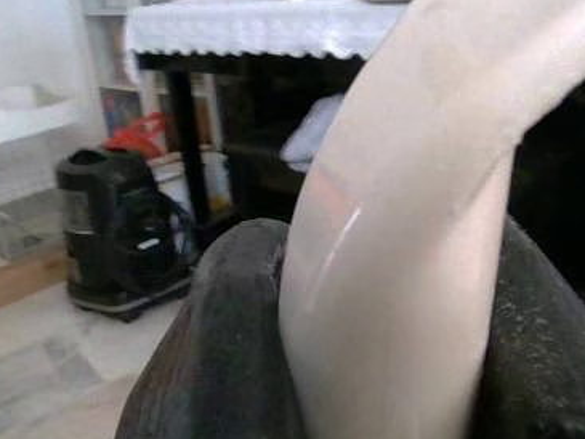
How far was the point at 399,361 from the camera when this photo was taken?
0.060 metres

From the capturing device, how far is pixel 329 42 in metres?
1.245

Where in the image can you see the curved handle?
(420, 249)

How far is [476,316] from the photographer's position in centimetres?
6.0

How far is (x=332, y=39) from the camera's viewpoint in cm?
123.9

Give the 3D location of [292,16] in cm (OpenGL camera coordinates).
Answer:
(0.1, 39.6, -128.3)

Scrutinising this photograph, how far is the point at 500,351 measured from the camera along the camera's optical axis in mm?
64

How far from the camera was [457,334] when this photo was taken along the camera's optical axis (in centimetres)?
6.0

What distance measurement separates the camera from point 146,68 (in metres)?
1.606

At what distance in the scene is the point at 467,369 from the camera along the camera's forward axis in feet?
0.203
